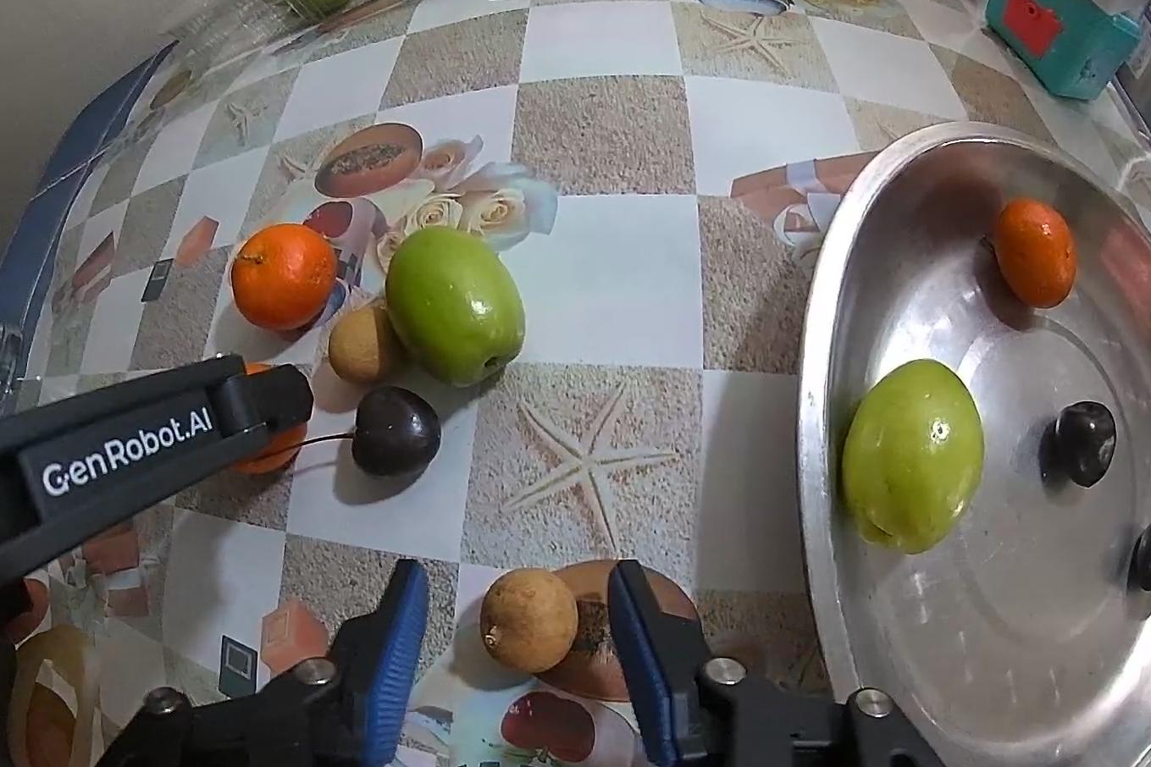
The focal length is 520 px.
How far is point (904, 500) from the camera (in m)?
0.090
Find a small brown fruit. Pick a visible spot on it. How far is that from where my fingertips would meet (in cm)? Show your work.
Where the fingertips would meet: at (517, 584), depth ~ 12.9 cm
Small brown fruit: at (531, 605), depth ~ 11.7 cm
Forward = object depth - fingertip depth = 11.7 - 12.9 = -1.2 cm
Right of the fingertips ~ 0.3 cm
Down from the fingertips ~ 0.2 cm
Total distance = sqrt(forward**2 + right**2 + down**2) = sqrt((-1.2)**2 + 0.3**2 + 0.2**2) = 1.3 cm
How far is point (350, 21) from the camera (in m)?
0.222
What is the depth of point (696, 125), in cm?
15.1
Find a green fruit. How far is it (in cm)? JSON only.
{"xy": [912, 460], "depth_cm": 9.0}
